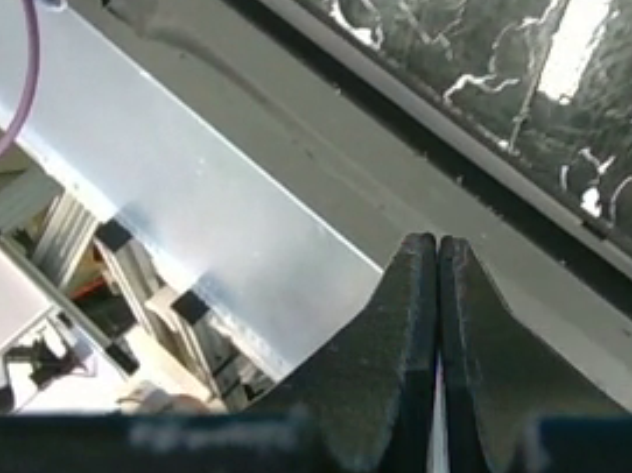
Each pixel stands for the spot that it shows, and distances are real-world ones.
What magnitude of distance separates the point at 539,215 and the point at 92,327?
6.757ft

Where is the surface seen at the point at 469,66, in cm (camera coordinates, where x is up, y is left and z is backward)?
(5.5, -5.0, -28.9)

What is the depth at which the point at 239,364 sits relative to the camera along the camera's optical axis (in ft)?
3.285

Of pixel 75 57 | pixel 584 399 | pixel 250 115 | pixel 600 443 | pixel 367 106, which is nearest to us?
pixel 600 443

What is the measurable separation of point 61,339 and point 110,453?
2919 mm

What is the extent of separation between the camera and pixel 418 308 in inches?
4.26

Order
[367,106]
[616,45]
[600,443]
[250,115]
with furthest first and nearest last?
[250,115] > [367,106] > [616,45] > [600,443]

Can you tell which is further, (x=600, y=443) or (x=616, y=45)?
(x=616, y=45)

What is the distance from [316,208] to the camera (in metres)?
0.473

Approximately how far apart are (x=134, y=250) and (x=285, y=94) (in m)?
0.523

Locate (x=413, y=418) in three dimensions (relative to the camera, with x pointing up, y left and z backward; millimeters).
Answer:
(-15, -9, -79)

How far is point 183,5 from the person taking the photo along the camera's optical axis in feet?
1.390

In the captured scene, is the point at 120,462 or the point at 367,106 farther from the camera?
the point at 367,106

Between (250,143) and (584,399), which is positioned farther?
(250,143)

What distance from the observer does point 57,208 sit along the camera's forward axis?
2.535 meters

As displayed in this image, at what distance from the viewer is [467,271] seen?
123 mm

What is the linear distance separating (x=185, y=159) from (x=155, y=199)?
14.5 centimetres

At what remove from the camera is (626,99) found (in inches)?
9.60

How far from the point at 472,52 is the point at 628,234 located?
3.09 inches

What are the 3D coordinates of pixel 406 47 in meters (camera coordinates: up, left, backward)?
(0.065, -0.031, -0.309)

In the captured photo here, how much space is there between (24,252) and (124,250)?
5.340 ft

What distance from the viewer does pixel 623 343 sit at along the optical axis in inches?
13.44

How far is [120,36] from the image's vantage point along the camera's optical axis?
0.507 m
